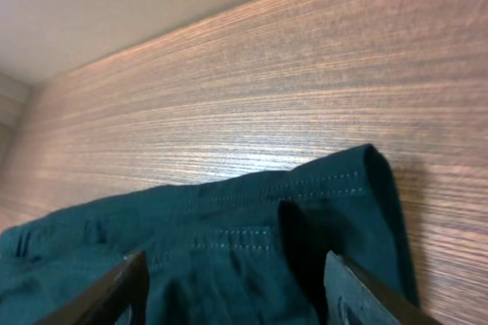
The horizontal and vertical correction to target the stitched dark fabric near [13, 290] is 0.236 metres to the left and 0.185 metres down.
